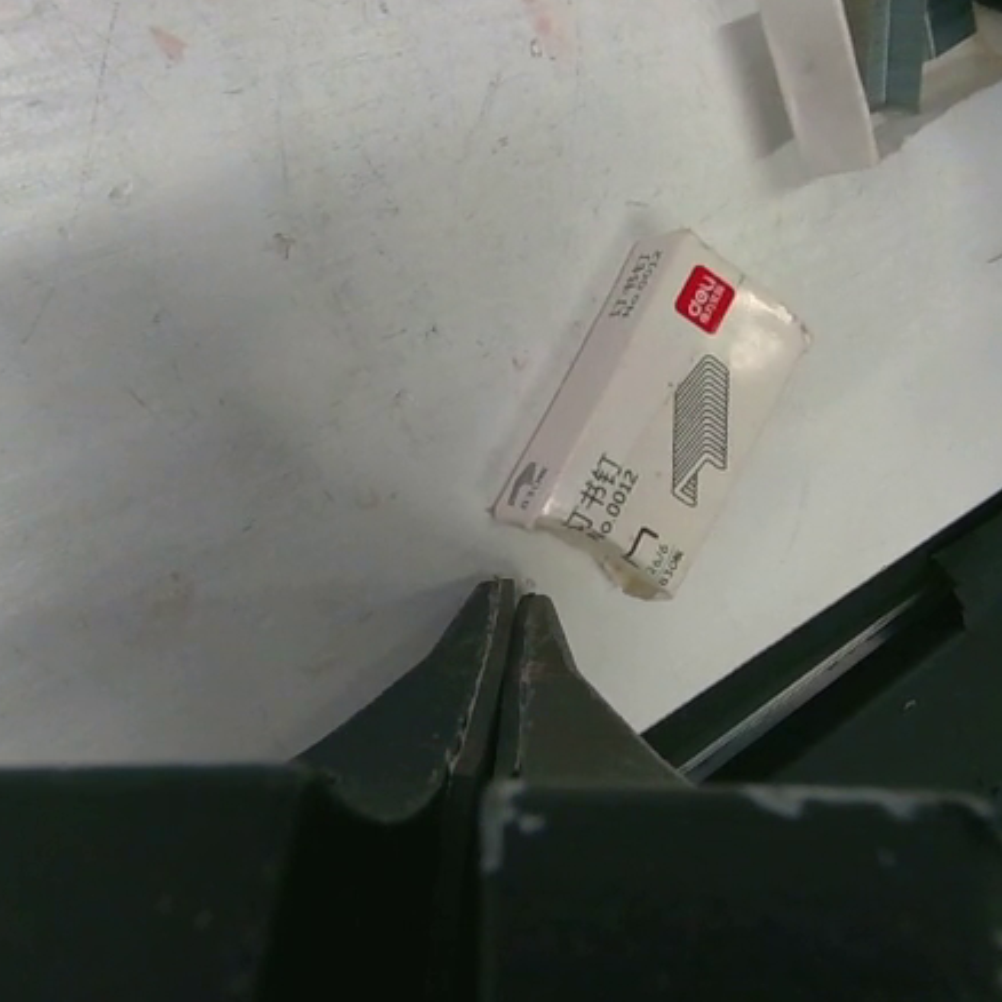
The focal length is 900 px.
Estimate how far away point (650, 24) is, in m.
0.143
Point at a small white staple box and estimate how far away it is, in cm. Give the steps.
Location: (643, 440)
Edges: (584, 548), (736, 268)
Size in pixels = sqrt((736 - 584)^2 + (548 - 268)^2) = 319 px
Actual size ≈ 5.0 cm
Depth = focal length * actual size / size in pixels = 900 * 5.0 / 319 = 14.1 cm
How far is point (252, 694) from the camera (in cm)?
13.4
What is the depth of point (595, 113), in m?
0.142
